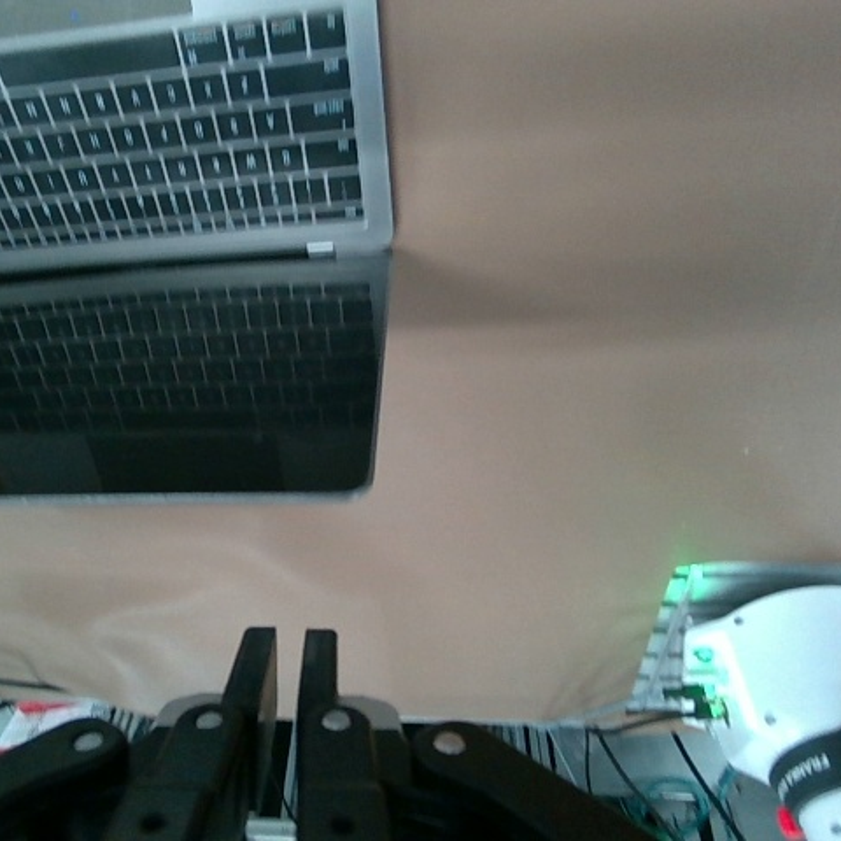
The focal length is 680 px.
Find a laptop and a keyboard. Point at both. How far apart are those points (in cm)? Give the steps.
Laptop: at (128, 197), depth ~ 37.1 cm
Keyboard: at (205, 130), depth ~ 34.4 cm
Difference across the image ~ 5.4 cm
Depth difference = 37.1 - 34.4 = 2.7 cm
Total distance = sqrt(difference across the image**2 + depth difference**2) = sqrt(5.4**2 + 2.7**2) = 6.0 cm
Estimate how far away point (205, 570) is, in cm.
58.1
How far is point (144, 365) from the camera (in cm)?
31.2
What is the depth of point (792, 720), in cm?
48.8
